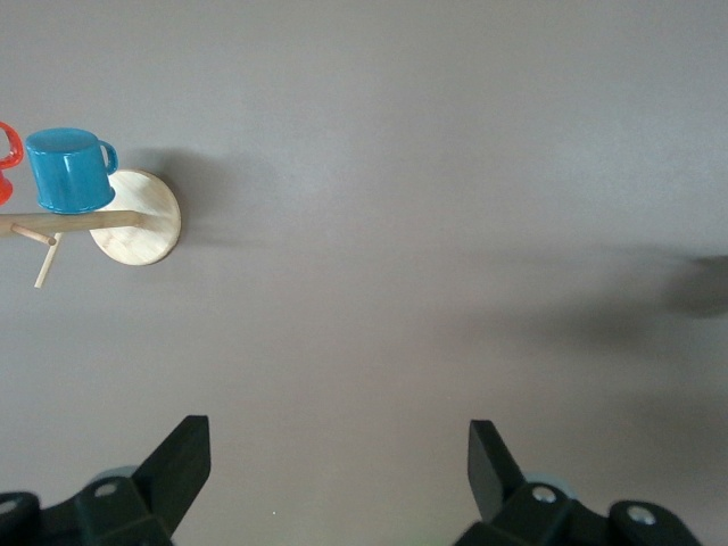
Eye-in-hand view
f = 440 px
How far must you still advance to be level with the cup located at (72, 171)? Use m. Answer in a sentence. The cup located at (72, 171) is 0.296 m ahead.
Compute the x-y correction (tool frame, no approach) needed to point the gripper at the cup located at (72, 171). Use m. Answer in a sentence. Move 0.292 m left and 0.146 m up.
